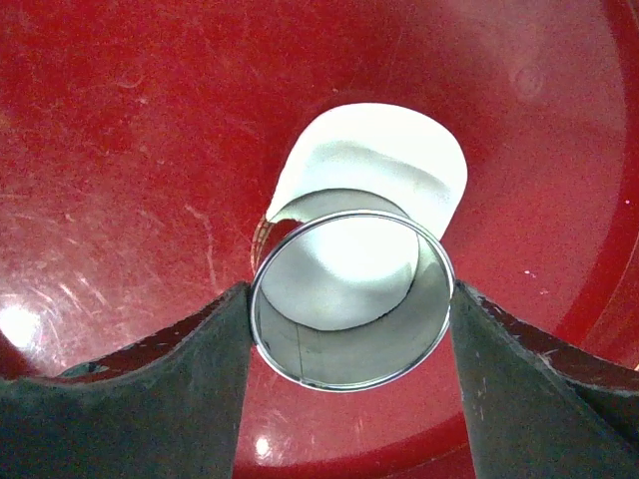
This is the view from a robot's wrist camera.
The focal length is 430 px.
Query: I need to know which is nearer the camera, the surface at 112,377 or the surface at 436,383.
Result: the surface at 112,377
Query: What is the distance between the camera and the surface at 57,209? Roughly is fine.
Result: 15 centimetres
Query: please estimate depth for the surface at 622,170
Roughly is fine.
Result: 17 centimetres
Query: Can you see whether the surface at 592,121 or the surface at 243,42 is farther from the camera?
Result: the surface at 592,121
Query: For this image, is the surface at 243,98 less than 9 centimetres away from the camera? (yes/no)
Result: no
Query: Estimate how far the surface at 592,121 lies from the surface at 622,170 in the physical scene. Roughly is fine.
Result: 3 centimetres
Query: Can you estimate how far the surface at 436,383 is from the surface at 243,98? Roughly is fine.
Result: 16 centimetres
